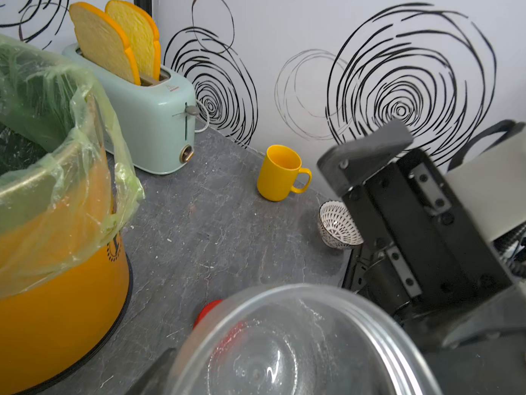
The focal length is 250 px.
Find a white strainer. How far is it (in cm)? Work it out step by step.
Position in the image: (332, 214)
Edge pixels: (324, 202), (347, 248)
Apparent size = √((347 - 324)² + (248 - 202)²) = 51 px
Real size ≈ 10.8 cm
Distance from the camera = focal length × real size / apparent size = 250 × 10.8 / 51 = 52.9 cm
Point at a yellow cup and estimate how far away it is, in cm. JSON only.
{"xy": [282, 169], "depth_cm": 52.4}
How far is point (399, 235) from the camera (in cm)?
19.0
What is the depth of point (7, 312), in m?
0.189
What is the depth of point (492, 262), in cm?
15.0
